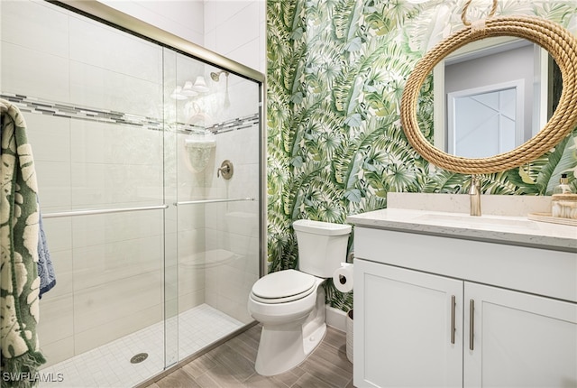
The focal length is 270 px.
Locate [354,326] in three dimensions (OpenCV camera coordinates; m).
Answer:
(0.31, 0.61, 1.25)

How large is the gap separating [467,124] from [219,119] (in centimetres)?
146

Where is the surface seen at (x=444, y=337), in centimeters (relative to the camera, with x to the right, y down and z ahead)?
(59, 54, 102)

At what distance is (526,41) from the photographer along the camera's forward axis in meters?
1.27

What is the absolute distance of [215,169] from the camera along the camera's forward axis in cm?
183

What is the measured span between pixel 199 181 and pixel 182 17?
1522mm

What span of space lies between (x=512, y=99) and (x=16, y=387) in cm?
213

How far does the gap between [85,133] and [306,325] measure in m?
1.67

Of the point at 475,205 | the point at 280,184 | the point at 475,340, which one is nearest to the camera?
the point at 475,340

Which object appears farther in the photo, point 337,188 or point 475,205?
point 337,188

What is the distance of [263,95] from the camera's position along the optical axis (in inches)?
78.7

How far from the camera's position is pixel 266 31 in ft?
6.46

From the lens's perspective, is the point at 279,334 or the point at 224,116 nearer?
the point at 279,334

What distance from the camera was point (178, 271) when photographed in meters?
1.68

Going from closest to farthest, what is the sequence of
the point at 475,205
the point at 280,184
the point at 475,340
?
the point at 475,340 < the point at 475,205 < the point at 280,184

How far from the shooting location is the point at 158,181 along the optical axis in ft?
5.07

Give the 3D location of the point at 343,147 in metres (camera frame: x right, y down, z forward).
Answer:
(0.38, -0.32, 1.88)

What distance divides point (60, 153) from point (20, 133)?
0.70 metres

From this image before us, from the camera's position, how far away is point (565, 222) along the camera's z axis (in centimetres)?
104

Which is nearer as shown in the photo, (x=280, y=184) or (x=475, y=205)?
(x=475, y=205)

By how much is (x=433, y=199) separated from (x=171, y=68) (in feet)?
5.43

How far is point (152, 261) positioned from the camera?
1615mm

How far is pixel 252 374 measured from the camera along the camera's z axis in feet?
4.86
